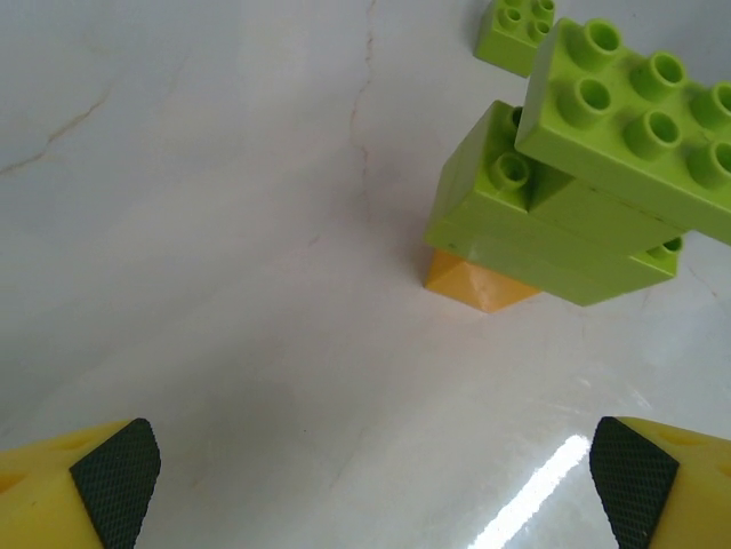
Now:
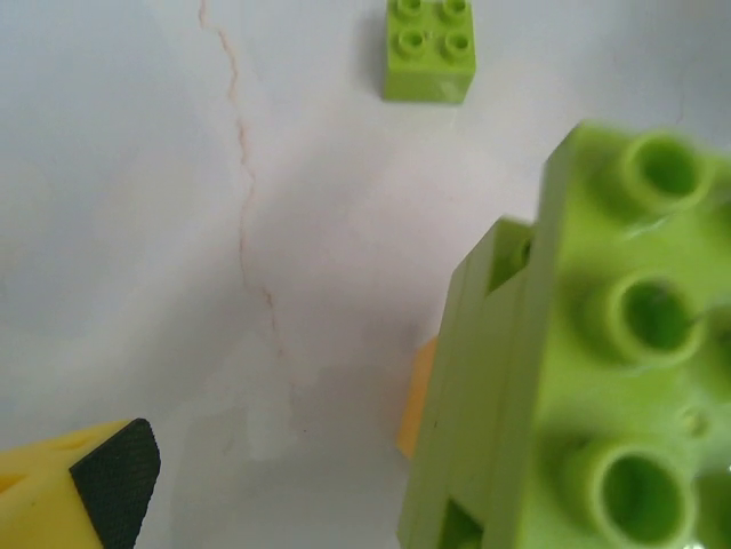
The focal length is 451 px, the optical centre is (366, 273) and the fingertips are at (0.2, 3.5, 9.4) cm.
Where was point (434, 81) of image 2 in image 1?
[517, 50]
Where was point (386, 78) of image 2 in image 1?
[482, 41]
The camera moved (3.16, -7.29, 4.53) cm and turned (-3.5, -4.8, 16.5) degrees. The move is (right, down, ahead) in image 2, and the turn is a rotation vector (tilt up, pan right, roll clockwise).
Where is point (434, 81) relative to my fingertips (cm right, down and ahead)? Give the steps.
In image 1: (517, 50)
Lens distortion: small
With the camera's turn undone = (517, 50) rotated by (3.5, 4.8, -16.5) degrees = (487, -34)
Disparity in y = -34 - 81 = -115 px
Pixels from centre = -34 - 273 = -307 px
Depth = (focal length * move down - pixels from centre * move ahead) / disparity = (451 * (-7.29) - (-307) * 4.53) / (-115) = (-3287.79 - (-1390.71)) / (-115) = -1897.08 / (-115) = 16.5 cm
Right of the camera = (x - centre x) * depth / focal length = (434 - 366) * 16.5 / 451 = 2.5 cm
Down from the camera = (y - centre y) * depth / focal length = (81 - 273) * 16.5 / 451 = -7.0 cm
From the fingertips = (right, down, depth) - fingertips = (2.5, -7.0, 16.5) - (0.2, 3.5, 9.4) = (2.3, -10.5, 7.1) cm
If I closed now, would that point be between the fingertips? no
